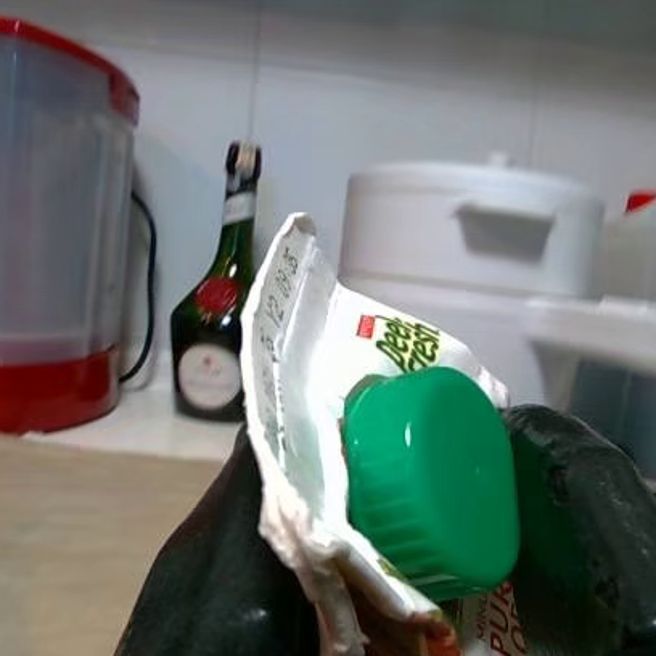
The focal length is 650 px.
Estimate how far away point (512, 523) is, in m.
0.075
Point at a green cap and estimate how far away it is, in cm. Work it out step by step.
Pixel: (430, 459)
Endpoints: (418, 370), (442, 599)
Size in the image = √((442 − 418)² + (599 − 370)²) = 230 px
True size ≈ 2.6 cm
Depth = focal length × true size ÷ size in the image = 650 × 2.6 ÷ 230 = 7.3 cm
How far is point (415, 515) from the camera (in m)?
0.067
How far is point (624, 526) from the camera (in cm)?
6.2
